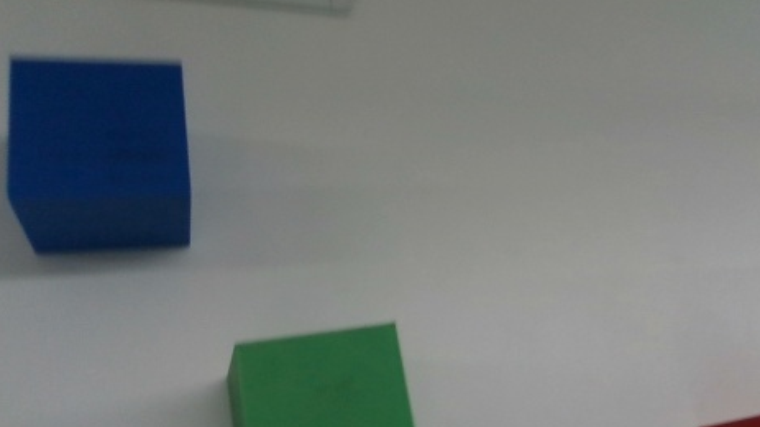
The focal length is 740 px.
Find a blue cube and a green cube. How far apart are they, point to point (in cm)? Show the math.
Blue cube: pixel (97, 123), depth ≈ 23.7 cm
Green cube: pixel (315, 385), depth ≈ 22.8 cm
Offset across the image ≈ 10.8 cm
Depth offset = 23.7 - 22.8 = 0.9 cm
Straight-line distance = √(offset across the image² + depth offset²) = √(10.8² + 0.9²) = 10.8 cm
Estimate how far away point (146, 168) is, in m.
0.237
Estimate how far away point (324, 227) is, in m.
0.293
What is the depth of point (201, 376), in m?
0.263
